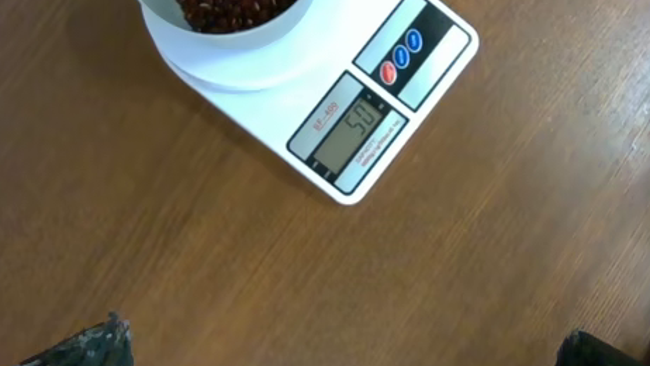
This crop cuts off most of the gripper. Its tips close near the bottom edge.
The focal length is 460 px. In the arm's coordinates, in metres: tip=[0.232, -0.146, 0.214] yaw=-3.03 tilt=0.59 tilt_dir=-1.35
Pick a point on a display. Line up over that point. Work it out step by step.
Display: at (352, 131)
Spot straight below the gripper: (372, 282)
Offset right in the image ~ -0.013 m
Offset up in the image ~ 0.102 m
Image right, in the arm's axes = (cos(yaw), sin(yaw)) = (cos(-3.03), sin(-3.03)) = (-0.994, -0.111)
Image up, in the arm's axes = (-sin(yaw), cos(yaw)) = (0.111, -0.994)
Move = offset right * image right + offset up * image up = -0.013 * (-0.994, -0.111) + 0.102 * (0.111, -0.994) = (0.024, -0.100) m
Target = tip + move = (0.232, -0.146) + (0.024, -0.100) = (0.256, -0.246) m
Length of the move = sqrt(0.024**2 + (-0.100)**2) = 0.103 m
Already lined up (within 0.02 m)? 0.103 >= 0.02, so no
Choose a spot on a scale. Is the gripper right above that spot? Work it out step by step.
Scale: at (332, 92)
Spot straight below the gripper: (372, 282)
Offset right in the image ~ -0.027 m
Offset up in the image ~ 0.129 m
Image right, in the arm's axes = (cos(yaw), sin(yaw)) = (cos(-3.03), sin(-3.03)) = (-0.994, -0.111)
Image up, in the arm's axes = (-sin(yaw), cos(yaw)) = (0.111, -0.994)
Move = offset right * image right + offset up * image up = -0.027 * (-0.994, -0.111) + 0.129 * (0.111, -0.994) = (0.041, -0.125) m
Target = tip + move = (0.232, -0.146) + (0.041, -0.125) = (0.273, -0.271) m
Length of the move = sqrt(0.041**2 + (-0.125)**2) = 0.132 m
Lined up (within 0.02 m)? 0.132 >= 0.02, so no
